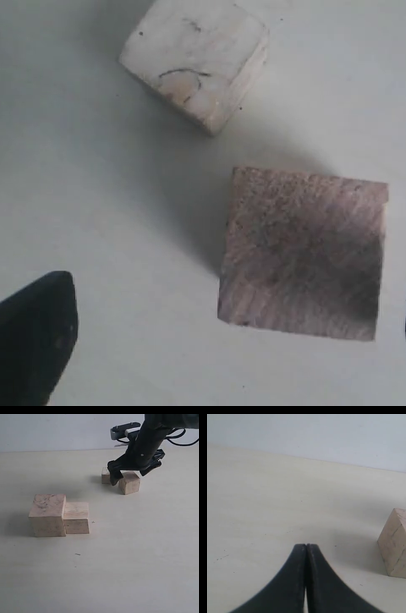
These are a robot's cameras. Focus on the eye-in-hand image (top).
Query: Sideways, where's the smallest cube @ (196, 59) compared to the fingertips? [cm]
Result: 1.7cm to the left
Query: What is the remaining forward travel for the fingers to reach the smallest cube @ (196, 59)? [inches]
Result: ~2.0in
